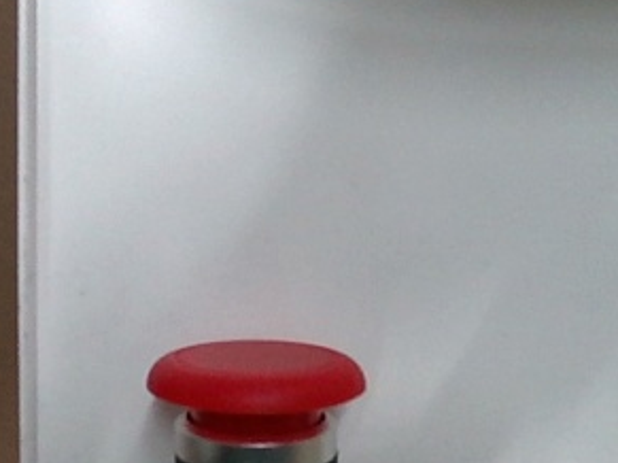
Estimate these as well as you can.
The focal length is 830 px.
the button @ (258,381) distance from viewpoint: 14.3 centimeters
